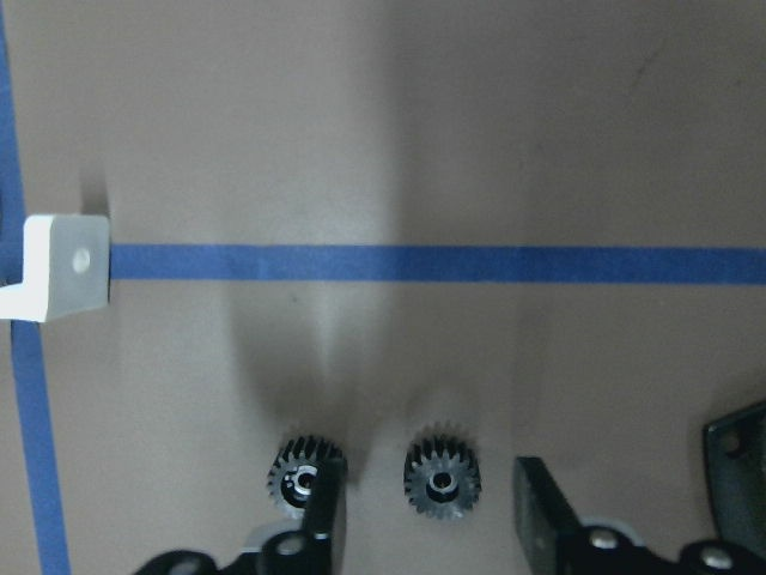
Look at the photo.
From the image, the width of the small black toothed bearing gear near (443,479) is estimated at 2.1 cm.
